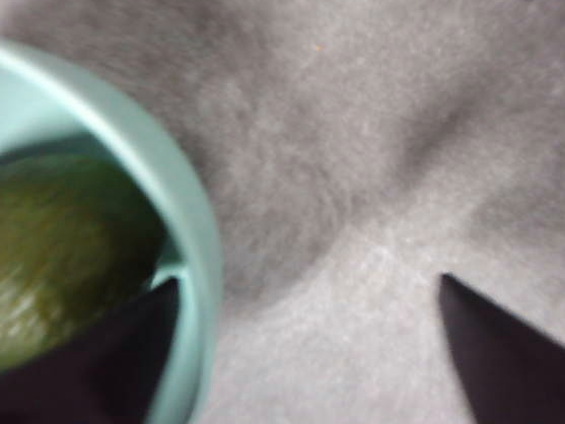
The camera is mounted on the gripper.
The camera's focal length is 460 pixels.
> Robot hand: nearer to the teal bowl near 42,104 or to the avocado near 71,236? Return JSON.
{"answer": "avocado"}
